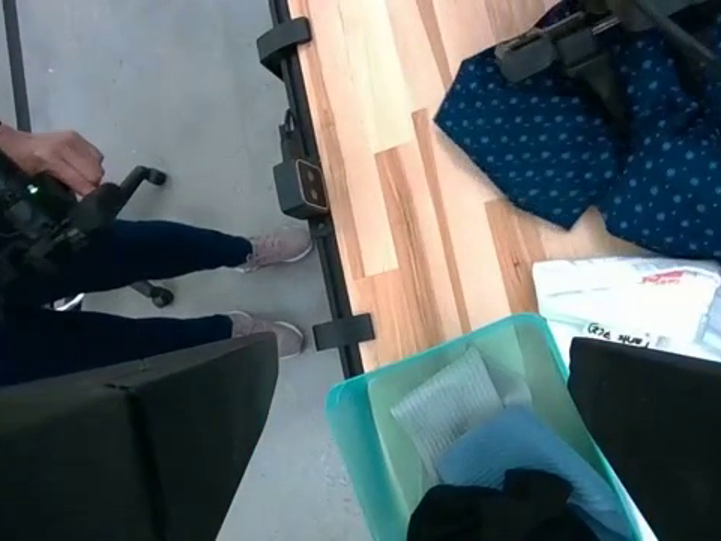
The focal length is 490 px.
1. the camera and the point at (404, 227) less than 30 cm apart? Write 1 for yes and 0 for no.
0
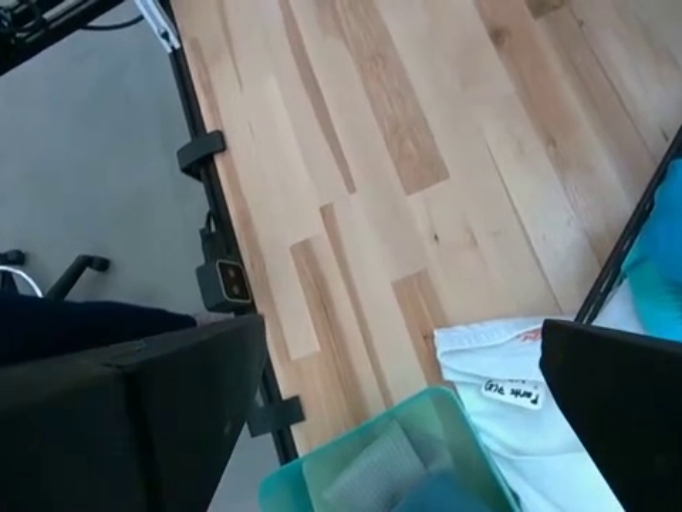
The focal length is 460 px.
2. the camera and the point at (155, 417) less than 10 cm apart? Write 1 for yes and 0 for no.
1
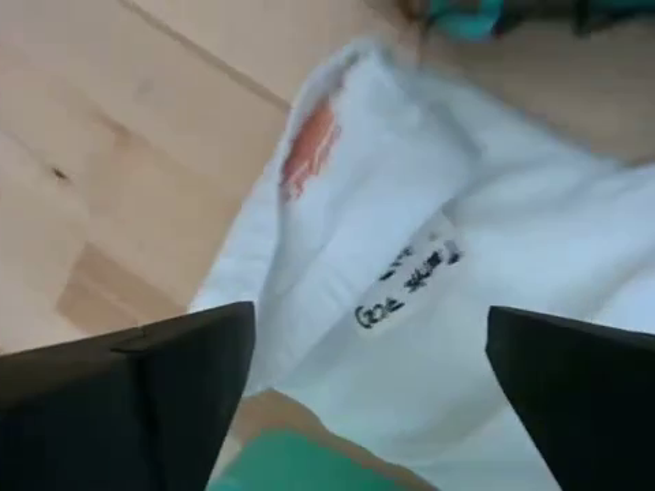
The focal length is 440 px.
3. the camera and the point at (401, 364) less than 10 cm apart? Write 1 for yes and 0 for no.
0
